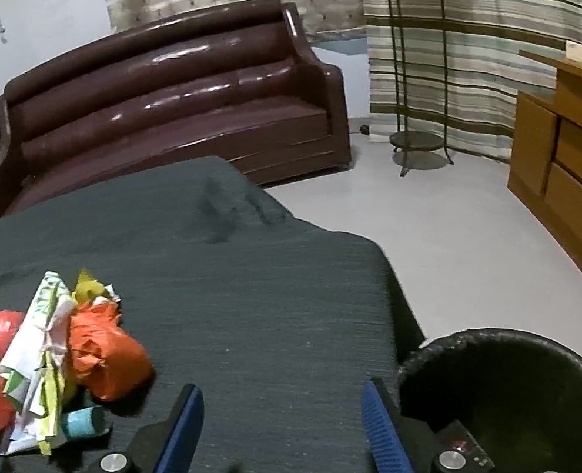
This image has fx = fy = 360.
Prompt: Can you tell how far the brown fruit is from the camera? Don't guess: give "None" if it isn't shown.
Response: None

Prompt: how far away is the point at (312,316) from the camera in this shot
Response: approx. 0.19 m

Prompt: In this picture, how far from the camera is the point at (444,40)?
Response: approx. 1.42 m

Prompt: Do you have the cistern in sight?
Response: nope

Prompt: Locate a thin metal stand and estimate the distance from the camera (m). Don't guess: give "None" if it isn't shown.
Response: (418,83), 1.73 m

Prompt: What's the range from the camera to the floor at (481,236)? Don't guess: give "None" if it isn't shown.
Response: approx. 1.21 m

